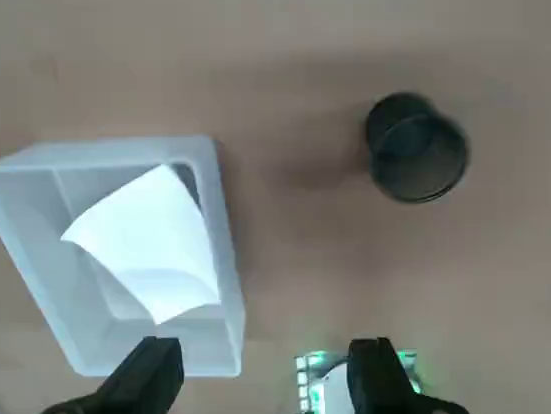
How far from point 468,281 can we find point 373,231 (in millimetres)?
164

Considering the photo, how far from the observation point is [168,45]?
0.42 meters

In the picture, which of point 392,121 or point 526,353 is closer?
point 392,121

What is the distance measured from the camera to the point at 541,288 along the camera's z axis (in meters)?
0.53

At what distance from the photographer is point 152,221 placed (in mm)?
532

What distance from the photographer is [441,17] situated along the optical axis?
1.250 ft

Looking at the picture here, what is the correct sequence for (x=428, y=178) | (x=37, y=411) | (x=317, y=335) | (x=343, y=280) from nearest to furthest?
(x=428, y=178) < (x=343, y=280) < (x=317, y=335) < (x=37, y=411)

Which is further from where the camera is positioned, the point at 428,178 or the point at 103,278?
the point at 103,278

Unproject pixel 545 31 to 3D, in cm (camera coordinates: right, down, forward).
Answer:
(26.8, -17.4, 37.7)

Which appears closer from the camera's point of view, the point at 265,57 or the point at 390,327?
the point at 265,57

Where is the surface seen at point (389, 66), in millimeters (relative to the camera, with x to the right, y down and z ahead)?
(120, -148, 407)

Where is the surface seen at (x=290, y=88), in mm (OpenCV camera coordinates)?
(17, -130, 429)

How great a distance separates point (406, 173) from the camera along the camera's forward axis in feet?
1.38

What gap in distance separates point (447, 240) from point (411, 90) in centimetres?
20.9

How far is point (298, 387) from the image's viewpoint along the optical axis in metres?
0.68

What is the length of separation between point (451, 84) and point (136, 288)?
0.51 meters

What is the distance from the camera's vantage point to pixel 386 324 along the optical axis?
1.927ft

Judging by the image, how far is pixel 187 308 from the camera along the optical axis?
0.60 meters

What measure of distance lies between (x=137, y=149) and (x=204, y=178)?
0.277ft

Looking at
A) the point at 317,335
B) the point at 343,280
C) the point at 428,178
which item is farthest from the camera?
the point at 317,335

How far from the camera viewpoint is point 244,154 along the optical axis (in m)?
0.47

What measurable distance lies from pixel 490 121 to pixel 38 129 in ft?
1.74

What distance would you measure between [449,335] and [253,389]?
0.36 metres
